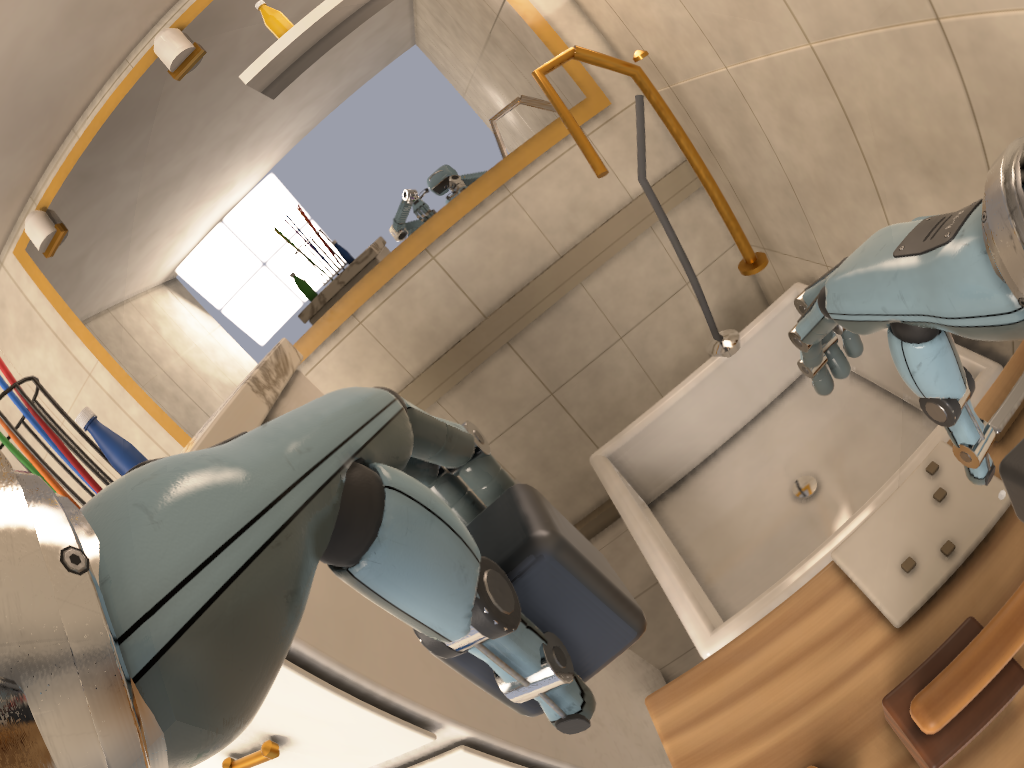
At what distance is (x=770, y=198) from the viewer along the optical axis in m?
1.187

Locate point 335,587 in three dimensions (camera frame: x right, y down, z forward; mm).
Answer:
(-192, 222, 488)

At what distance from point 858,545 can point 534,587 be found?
458 mm

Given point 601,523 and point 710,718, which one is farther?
point 601,523

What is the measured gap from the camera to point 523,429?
1.707 m

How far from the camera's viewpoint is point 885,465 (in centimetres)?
98.1

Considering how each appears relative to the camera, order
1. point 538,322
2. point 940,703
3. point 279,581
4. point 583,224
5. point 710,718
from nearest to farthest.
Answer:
1. point 279,581
2. point 940,703
3. point 710,718
4. point 583,224
5. point 538,322

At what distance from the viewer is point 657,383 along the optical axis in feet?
5.673

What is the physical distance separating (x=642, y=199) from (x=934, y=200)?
929mm

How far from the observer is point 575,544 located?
155 mm

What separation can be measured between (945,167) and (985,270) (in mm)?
812

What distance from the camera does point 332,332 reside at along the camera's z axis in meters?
1.445

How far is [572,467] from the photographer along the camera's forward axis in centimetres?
180.2

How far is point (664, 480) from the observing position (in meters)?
1.433

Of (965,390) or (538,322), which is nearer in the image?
(965,390)

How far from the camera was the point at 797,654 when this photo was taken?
389mm

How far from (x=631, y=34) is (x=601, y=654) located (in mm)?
1476

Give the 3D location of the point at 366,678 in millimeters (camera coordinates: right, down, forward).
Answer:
(-145, 294, 422)

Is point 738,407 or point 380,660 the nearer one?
point 380,660

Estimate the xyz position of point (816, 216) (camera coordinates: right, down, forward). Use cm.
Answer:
(77.0, -42.4, 104.6)

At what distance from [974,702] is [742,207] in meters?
1.463

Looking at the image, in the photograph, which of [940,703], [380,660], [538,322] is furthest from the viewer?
[538,322]

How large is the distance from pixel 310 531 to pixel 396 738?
51.2cm
